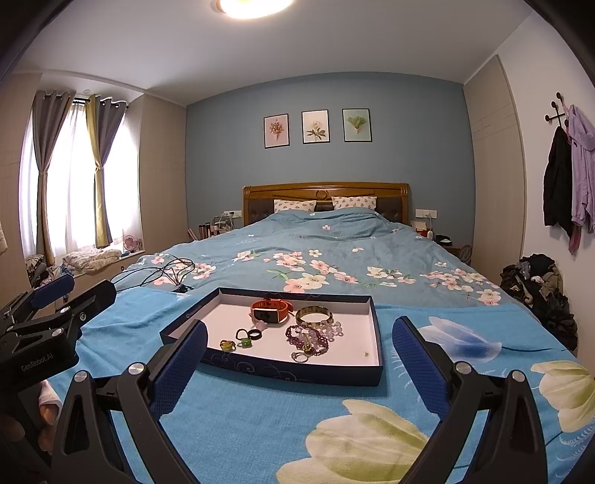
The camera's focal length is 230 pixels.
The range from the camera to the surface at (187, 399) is 0.6 ft.
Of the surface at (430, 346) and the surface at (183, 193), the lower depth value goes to the surface at (430, 346).
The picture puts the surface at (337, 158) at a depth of 7.3 ft.
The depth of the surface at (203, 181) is 8.8 ft.
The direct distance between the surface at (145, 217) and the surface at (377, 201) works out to 8.2 ft.
